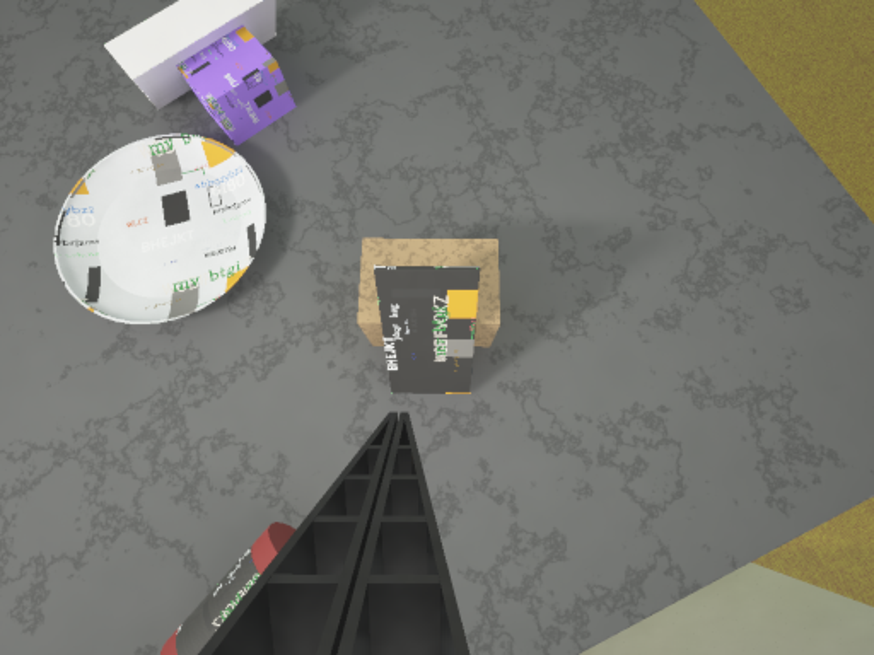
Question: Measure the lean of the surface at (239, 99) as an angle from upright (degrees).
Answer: Roughly 0°.

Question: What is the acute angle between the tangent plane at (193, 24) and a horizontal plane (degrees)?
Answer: Roughly 32°.

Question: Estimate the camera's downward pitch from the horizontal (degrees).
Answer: Roughly 75°.

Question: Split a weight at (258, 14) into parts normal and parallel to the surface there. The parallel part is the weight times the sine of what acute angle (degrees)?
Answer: Roughly 59°.

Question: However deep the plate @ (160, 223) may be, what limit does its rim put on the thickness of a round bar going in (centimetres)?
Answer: Roughly 17.7 centimetres.

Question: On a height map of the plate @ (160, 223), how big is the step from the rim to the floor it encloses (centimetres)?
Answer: Roughly 1.3 centimetres.

